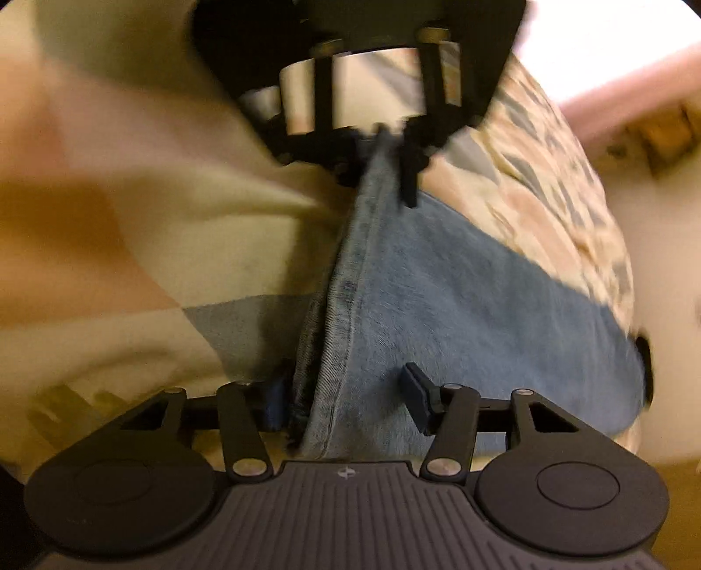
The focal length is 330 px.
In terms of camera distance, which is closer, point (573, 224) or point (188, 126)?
point (188, 126)

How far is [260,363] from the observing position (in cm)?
12.1

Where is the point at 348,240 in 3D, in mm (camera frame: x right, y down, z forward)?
(0, -24, 134)

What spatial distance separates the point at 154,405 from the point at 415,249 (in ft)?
0.461

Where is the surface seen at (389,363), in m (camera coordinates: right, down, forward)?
(0.017, 0.028, 0.137)

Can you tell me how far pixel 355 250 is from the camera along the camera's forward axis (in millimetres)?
136

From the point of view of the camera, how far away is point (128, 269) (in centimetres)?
9.4

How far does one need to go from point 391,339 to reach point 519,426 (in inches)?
3.11

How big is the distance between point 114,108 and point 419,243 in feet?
0.538

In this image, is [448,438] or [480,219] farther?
[480,219]

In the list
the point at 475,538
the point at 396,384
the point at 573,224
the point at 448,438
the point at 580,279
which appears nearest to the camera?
the point at 475,538

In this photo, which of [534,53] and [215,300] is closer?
[215,300]

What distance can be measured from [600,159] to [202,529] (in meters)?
2.647

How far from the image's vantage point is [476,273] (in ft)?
0.668

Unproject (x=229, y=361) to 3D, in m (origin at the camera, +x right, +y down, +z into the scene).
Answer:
(-0.044, 0.023, 0.114)

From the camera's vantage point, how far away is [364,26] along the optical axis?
0.075m

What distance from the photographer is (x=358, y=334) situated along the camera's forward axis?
5.05 inches

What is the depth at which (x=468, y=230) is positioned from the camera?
0.208 meters

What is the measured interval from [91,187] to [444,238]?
7.16 inches

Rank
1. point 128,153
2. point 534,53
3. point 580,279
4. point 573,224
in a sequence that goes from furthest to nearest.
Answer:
1. point 534,53
2. point 573,224
3. point 580,279
4. point 128,153

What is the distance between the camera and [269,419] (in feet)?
0.284

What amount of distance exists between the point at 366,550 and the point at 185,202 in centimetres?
11.9

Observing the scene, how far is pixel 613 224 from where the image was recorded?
31.76 inches
